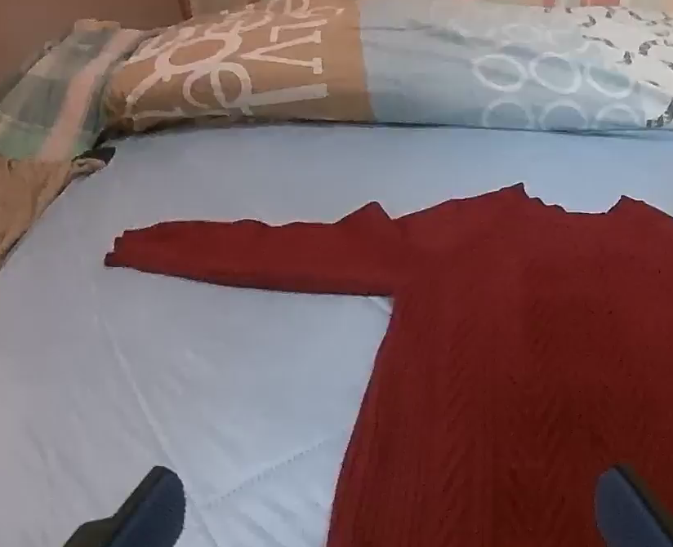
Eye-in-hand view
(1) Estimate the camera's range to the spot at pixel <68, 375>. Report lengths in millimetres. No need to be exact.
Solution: 453 mm.
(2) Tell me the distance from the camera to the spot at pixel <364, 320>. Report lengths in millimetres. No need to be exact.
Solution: 470 mm.
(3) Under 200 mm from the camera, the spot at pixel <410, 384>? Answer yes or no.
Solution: No.
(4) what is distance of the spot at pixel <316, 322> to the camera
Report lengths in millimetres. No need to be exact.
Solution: 475 mm.
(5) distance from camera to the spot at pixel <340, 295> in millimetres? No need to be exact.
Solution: 505 mm.
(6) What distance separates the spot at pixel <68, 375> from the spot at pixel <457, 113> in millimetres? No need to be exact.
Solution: 707 mm.
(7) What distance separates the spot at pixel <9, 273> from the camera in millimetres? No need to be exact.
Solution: 636 mm.
